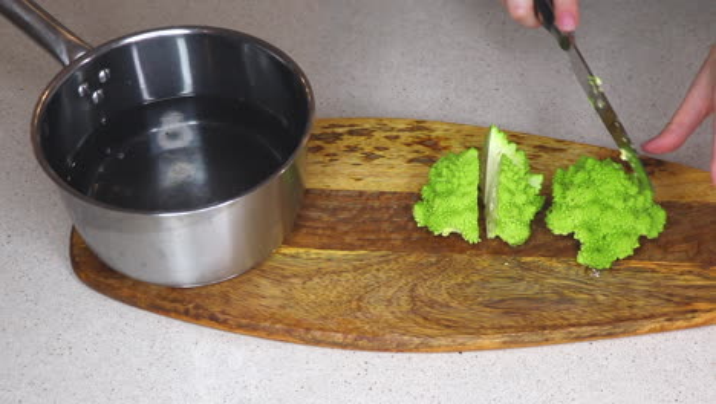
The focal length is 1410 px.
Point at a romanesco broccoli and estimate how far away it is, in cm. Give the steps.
Location: (508, 190)
Opposite edges: (494, 126), (516, 245)
Span in pixels = √((516 - 494)² + (245 - 126)²) = 121 px
Physical span ≈ 7.2 cm
Distance from the camera = focal length × physical span / span in pixels = 1410 × 7.2 / 121 = 83.9 cm
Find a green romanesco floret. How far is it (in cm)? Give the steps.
Location: (603, 210)
Opposite edges: (553, 179), (654, 237)
Span in pixels = √((654 - 553)² + (237 - 179)²) = 116 px
Physical span ≈ 6.8 cm
Distance from the camera = focal length × physical span / span in pixels = 1410 × 6.8 / 116 = 82.7 cm
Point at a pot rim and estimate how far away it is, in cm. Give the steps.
Location: (141, 39)
Opposite edges: (31, 124), (312, 97)
Span in pixels = √((312 - 31)² + (124 - 97)²) = 282 px
Physical span ≈ 16.0 cm
Distance from the camera = focal length × physical span / span in pixels = 1410 × 16.0 / 282 = 80.0 cm
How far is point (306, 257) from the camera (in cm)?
83.1
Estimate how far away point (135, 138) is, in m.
0.873
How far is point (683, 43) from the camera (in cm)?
102.9
